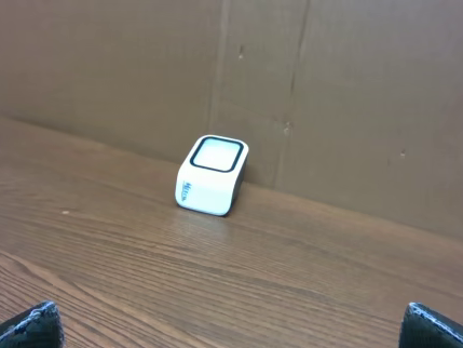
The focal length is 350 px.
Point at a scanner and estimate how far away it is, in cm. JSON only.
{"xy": [212, 176], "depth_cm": 52.2}
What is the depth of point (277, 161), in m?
0.638
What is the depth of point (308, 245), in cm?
48.8
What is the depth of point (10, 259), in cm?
38.8
